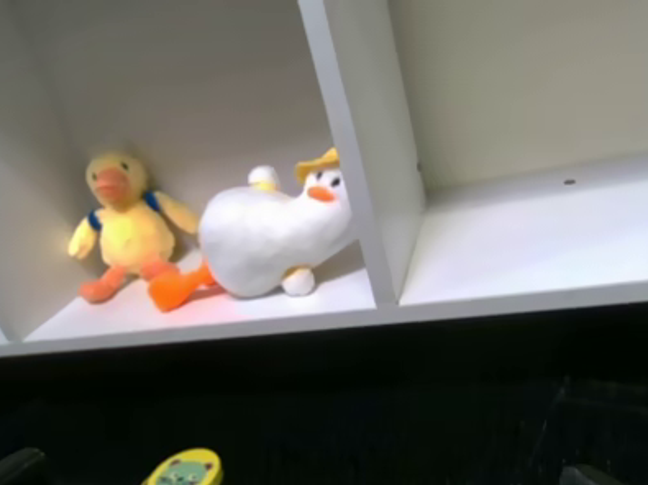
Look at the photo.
Input: If the camera pans right, does the small yellow rattle drum at (184, 482) leave the frame later or earlier than whatever is at the centre right now?
Output: earlier
Input: If one sentence says the small yellow rattle drum at (184, 482) is not left of centre and another says the small yellow rattle drum at (184, 482) is not right of centre, which sentence is wrong, the second or the first?
Output: the first
